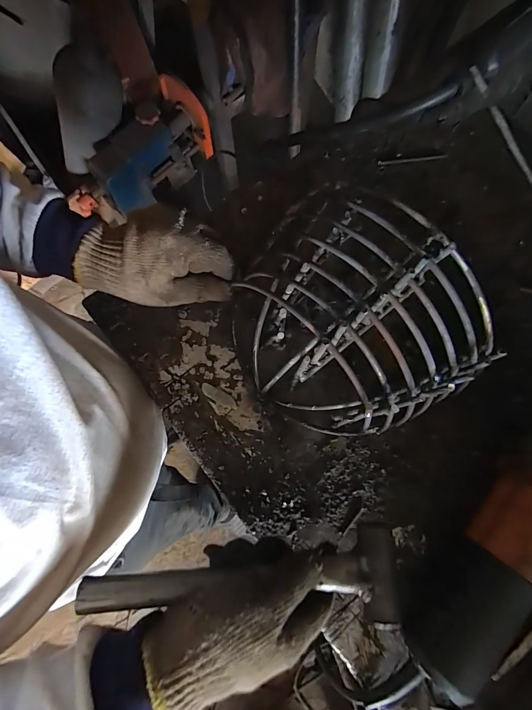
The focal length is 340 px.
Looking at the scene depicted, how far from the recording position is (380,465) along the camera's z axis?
33.7 cm

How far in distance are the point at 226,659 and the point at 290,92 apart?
114.2 cm

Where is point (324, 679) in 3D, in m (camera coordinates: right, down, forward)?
(0.185, 1.036, 1.077)

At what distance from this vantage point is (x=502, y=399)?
0.343 m

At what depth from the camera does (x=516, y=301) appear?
365 millimetres

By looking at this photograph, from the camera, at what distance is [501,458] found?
12.11 inches

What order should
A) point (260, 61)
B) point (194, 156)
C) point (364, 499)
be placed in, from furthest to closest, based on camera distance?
point (194, 156) → point (260, 61) → point (364, 499)

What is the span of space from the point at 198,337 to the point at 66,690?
271 millimetres

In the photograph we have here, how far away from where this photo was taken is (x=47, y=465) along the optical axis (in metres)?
0.216

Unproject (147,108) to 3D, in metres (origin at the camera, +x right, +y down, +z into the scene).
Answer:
(-0.316, -0.656, 0.899)

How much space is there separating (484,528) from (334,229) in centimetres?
28.1

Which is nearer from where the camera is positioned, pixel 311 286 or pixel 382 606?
pixel 382 606

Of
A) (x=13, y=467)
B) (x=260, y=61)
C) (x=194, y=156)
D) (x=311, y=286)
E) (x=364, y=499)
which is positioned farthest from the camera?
(x=194, y=156)

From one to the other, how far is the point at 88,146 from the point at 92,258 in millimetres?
909

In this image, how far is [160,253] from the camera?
0.945 feet

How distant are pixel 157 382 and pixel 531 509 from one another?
343 mm

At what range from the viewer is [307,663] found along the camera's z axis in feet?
3.405

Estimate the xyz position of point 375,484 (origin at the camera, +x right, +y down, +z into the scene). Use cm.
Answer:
(10.8, 12.8, 33.4)

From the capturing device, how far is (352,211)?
0.926ft

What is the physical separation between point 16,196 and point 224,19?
755 mm

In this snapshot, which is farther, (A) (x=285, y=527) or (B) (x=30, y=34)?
(B) (x=30, y=34)

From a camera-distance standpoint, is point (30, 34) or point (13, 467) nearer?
point (13, 467)

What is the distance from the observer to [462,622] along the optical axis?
0.860 feet
